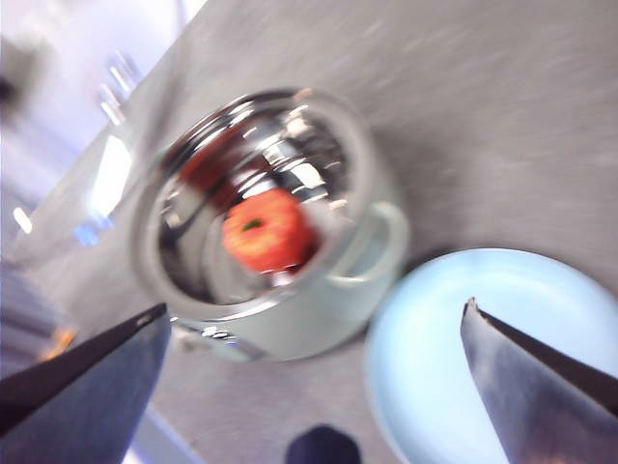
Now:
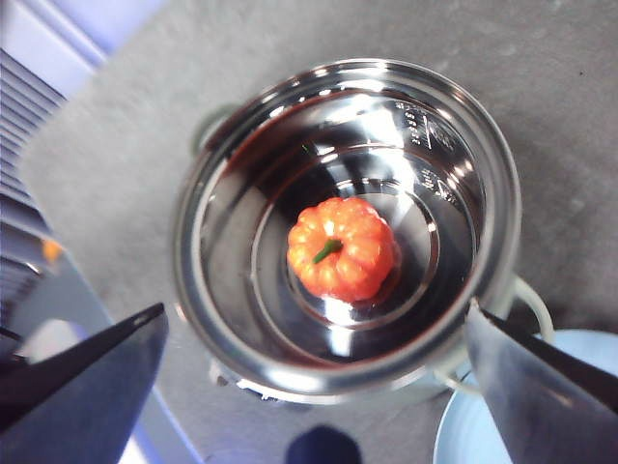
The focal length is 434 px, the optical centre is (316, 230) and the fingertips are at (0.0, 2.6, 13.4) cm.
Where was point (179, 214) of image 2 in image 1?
[140, 220]
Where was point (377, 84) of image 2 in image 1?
[273, 107]
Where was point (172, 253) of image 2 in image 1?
[134, 254]
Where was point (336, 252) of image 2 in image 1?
[259, 226]
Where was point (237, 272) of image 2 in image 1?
[196, 266]
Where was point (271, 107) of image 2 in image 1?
[202, 137]
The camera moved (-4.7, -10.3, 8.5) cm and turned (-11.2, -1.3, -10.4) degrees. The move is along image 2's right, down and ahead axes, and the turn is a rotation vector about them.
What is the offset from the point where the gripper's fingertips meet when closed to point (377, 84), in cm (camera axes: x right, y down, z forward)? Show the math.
Match in image 1: (273, 107)
Lens distortion: small
Without the rotation = (273, 107) rotated by (11.2, 1.3, 10.4) degrees = (313, 4)
Parallax in y = 4 − 84 = -80 px
Pixels from centre = 4 − 230 = -226 px
Depth = (focal length × move down − pixels from centre × move ahead) ÷ parallax = (434 × (-10.3) − (-226) × 8.5) ÷ (-80) = (-4470.2 − (-1921)) ÷ (-80) = -2549.2 ÷ (-80) = 31.9 cm
Right of the camera = (x − centre x) × depth ÷ focal length = (377 − 316) × 31.9 ÷ 434 = 4.5 cm
Down from the camera = (y − centre y) × depth ÷ focal length = (84 − 230) × 31.9 ÷ 434 = -10.7 cm
From the fingertips = (right, down, depth) − fingertips = (4.5, -10.7, 31.9) − (0.0, 2.6, 13.4) = (4.5, -13.3, 18.5) cm
Between the fingers? no
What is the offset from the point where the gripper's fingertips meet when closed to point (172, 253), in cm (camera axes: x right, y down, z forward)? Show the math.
Match in image 1: (134, 254)
Lens distortion: small
Without the rotation = (134, 254) rotated by (11.2, 1.3, 10.4) degrees = (149, 137)
Parallax in y = 137 − 253 = -116 px
Pixels from centre = 137 − 230 = -93 px
Depth = (focal length × move down − pixels from centre × move ahead) ÷ parallax = (434 × (-10.3) − (-93) × 8.5) ÷ (-116) = (-4470.2 − (-790.5)) ÷ (-116) = -3679.7 ÷ (-116) = 31.7 cm
Right of the camera = (x − centre x) × depth ÷ focal length = (172 − 316) × 31.7 ÷ 434 = -10.5 cm
Down from the camera = (y − centre y) × depth ÷ focal length = (253 − 230) × 31.7 ÷ 434 = 1.7 cm
From the fingertips = (right, down, depth) − fingertips = (-10.5, 1.7, 31.7) − (0.0, 2.6, 13.4) = (-10.5, -0.9, 18.3) cm
Between the fingers? no
